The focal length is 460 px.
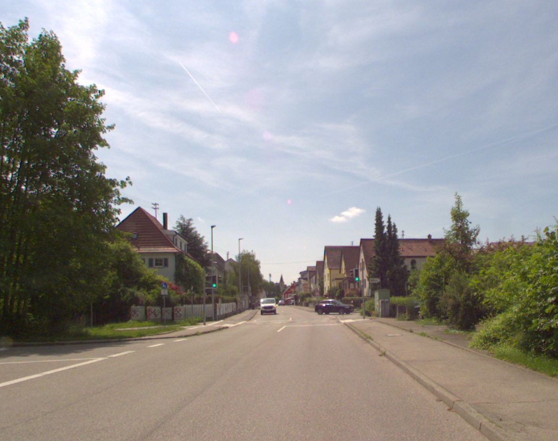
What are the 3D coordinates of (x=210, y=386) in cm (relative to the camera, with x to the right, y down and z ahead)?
(-119, 290, 791)

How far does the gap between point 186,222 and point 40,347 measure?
53500mm

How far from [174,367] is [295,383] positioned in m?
3.61

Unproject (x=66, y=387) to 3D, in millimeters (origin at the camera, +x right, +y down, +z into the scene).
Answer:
(-3755, 2955, 8239)

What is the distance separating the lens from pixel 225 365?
1058 centimetres

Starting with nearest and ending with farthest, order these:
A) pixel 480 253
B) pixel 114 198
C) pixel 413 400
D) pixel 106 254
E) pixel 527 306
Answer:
pixel 413 400, pixel 527 306, pixel 480 253, pixel 106 254, pixel 114 198

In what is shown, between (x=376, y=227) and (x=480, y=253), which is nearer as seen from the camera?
(x=480, y=253)

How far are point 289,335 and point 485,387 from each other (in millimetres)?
13997

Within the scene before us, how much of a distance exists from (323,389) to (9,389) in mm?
5730

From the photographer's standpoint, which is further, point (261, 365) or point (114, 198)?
point (114, 198)

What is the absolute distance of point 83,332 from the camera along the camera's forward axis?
930 inches

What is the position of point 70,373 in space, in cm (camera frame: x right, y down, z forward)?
(-453, 334, 1017)

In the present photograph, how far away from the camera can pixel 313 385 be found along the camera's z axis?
7.55 metres

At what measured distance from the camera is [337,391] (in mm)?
7119

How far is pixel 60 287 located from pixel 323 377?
65.4 ft

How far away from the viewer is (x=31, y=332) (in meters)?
22.2

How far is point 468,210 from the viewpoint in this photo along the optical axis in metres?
25.3

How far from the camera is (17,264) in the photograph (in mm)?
24182

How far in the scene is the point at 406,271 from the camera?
68628 mm

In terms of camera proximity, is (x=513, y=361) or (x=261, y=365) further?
(x=261, y=365)

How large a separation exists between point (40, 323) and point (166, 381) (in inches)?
674

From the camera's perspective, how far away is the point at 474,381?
265 inches

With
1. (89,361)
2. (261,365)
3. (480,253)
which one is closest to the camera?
(261,365)
